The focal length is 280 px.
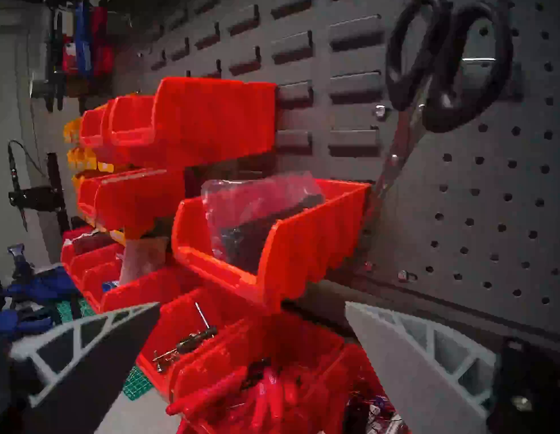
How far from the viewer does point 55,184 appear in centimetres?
64.5

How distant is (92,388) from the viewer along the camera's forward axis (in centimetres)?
6.1

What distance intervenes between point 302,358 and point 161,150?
279 millimetres

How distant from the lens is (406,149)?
9.74 inches

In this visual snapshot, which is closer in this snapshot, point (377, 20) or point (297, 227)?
point (297, 227)

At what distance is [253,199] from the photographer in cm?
23.9

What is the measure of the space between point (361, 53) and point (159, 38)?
14.67 inches

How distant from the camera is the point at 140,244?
44.5 cm

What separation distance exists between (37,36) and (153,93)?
2147mm

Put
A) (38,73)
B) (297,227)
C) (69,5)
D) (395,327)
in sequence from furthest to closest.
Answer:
(69,5)
(38,73)
(297,227)
(395,327)

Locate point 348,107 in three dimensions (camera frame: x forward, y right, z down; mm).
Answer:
(271, 67, -106)

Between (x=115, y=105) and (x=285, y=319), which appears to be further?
(x=285, y=319)

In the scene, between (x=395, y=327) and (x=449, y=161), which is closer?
(x=395, y=327)

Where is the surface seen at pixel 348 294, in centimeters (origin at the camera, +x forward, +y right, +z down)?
(33.4, 8.4, 9.3)

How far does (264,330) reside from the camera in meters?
0.327

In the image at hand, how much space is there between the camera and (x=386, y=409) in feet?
0.828

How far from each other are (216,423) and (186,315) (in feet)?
0.526

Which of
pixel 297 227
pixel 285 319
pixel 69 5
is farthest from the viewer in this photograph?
pixel 69 5

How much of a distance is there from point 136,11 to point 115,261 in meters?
0.489

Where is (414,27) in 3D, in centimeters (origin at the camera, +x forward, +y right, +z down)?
(21.8, 11.5, -16.0)

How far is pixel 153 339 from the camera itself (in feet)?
1.079

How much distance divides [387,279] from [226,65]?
1.083 feet

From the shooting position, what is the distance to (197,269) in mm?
204
